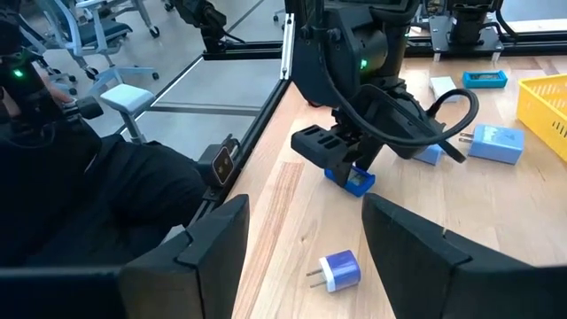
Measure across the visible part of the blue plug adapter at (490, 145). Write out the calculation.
Real span: about 4.4 cm
Edges: (488, 158), (494, 127)
Apparent span = sqrt((494 - 488)^2 + (158 - 127)^2) = 32 px
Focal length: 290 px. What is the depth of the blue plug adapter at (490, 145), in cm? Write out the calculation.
Depth = focal length * real span / apparent span = 290 * 4.4 / 32 = 39.9 cm
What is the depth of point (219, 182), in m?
0.400
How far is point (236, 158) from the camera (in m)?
0.467
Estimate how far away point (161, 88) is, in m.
2.686
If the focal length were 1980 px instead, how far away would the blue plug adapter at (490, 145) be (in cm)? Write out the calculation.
Depth = focal length * real span / apparent span = 1980 * 4.4 / 32 = 272.2 cm
